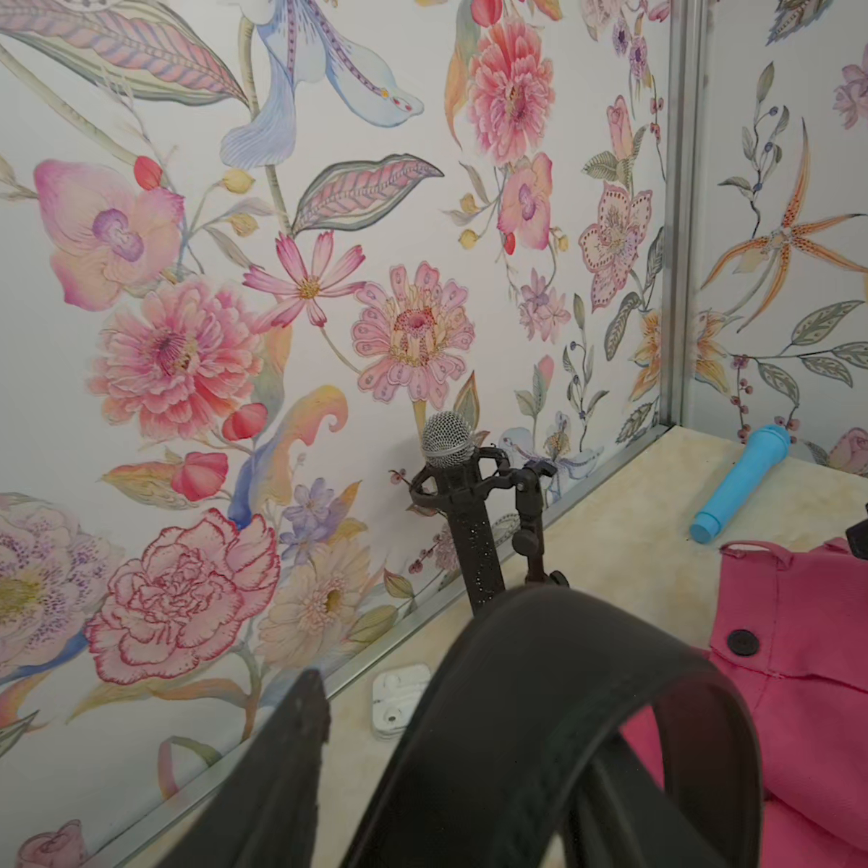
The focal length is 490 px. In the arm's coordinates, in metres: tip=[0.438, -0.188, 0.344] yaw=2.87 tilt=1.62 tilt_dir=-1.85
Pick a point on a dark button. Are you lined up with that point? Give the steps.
Dark button: pixel (744, 643)
Going straight down, the gripper lands at: (443, 705)
Error right in the image ≈ 0.192 m
Error up in the image ≈ 0.207 m
Image right, in the arm's axes = (cos(yaw), sin(yaw)) = (cos(2.87), sin(2.87)) = (-0.963, 0.268)
Image up, in the arm's axes = (-sin(yaw), cos(yaw)) = (-0.268, -0.963)
Move = error right × image right + error up × image up = 0.192 × (-0.963, 0.268) + 0.207 × (-0.268, -0.963) = (-0.240, -0.148) m
Target = tip + move = (0.438, -0.188) + (-0.240, -0.148) = (0.198, -0.336) m
Length of the move = √((-0.240)² + (-0.148)²) = 0.282 m
Lined up (within 0.02 m)? 0.282 ≥ 0.02, so no
